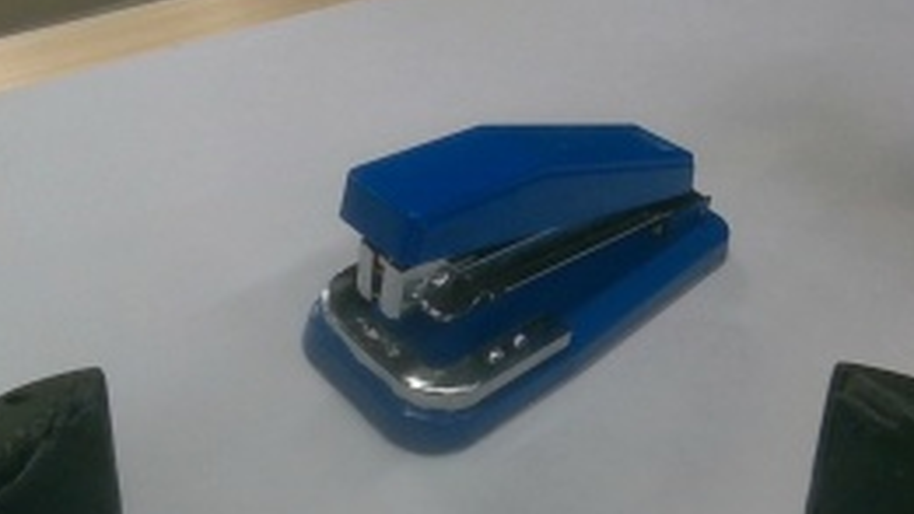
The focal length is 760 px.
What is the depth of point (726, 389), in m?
0.201
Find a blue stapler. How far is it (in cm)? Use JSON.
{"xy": [537, 229], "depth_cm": 18.1}
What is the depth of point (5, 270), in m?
0.220
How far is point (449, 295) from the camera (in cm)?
18.1
